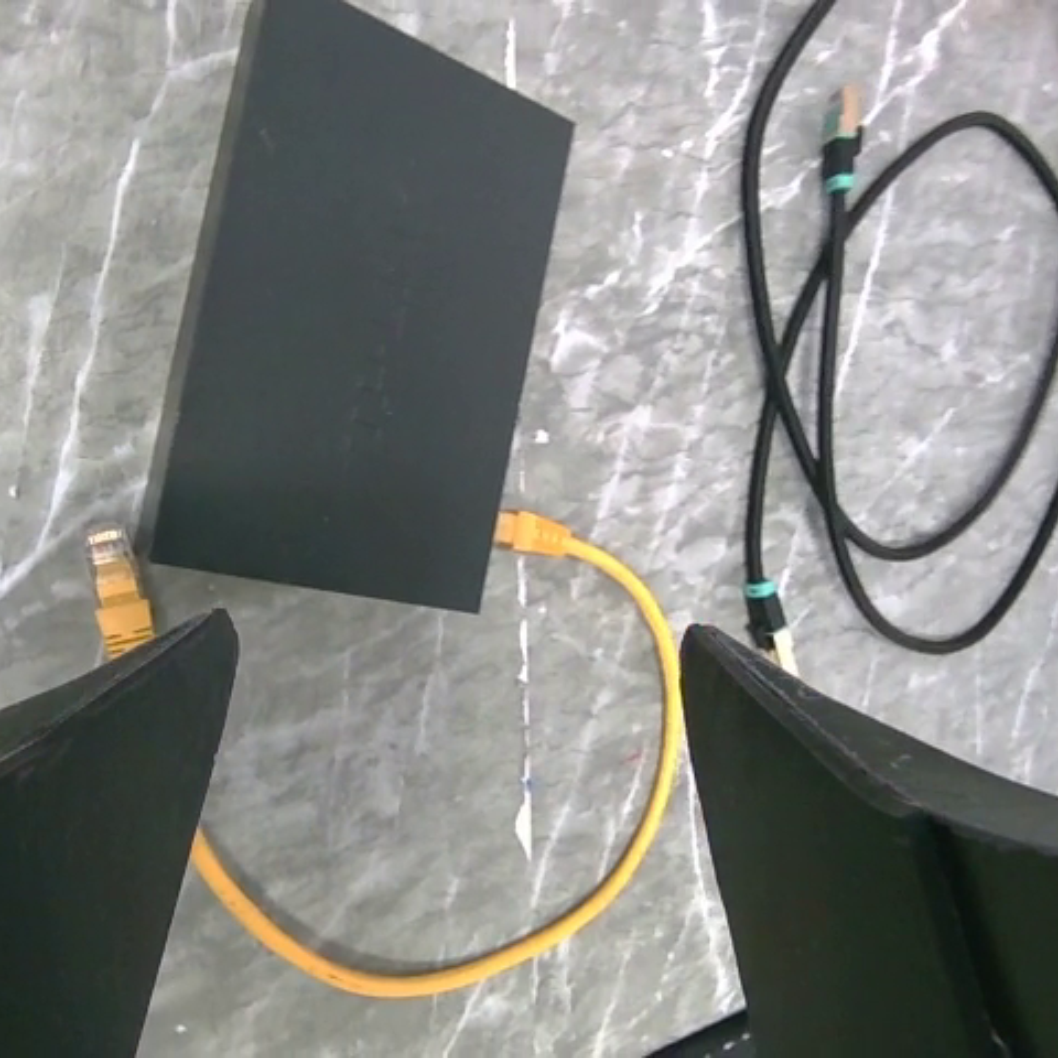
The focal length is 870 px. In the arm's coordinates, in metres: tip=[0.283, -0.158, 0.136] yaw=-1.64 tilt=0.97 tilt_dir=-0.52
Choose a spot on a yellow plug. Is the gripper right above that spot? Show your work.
Yellow plug: pixel (126, 616)
Going straight down, the gripper lands at: (275, 586)
Gap right in the picture ≈ -0.036 m
Gap up in the picture ≈ -0.007 m
Picture right, in the arm's axes = (cos(yaw), sin(yaw)) = (cos(-1.64), sin(-1.64)) = (-0.069, -0.998)
Picture up, in the arm's axes = (-sin(yaw), cos(yaw)) = (0.998, -0.069)
Move = gap right × picture right + gap up × picture up = -0.036 × (-0.069, -0.998) + (-0.007) × (0.998, -0.069) = (-0.005, 0.036) m
Goal = tip + move = (0.283, -0.158) + (-0.005, 0.036) = (0.278, -0.122) m
Distance to move = √((-0.005)² + 0.036²) = 0.036 m
Lined up (within 0.02 m)? 0.036 ≥ 0.02, so no
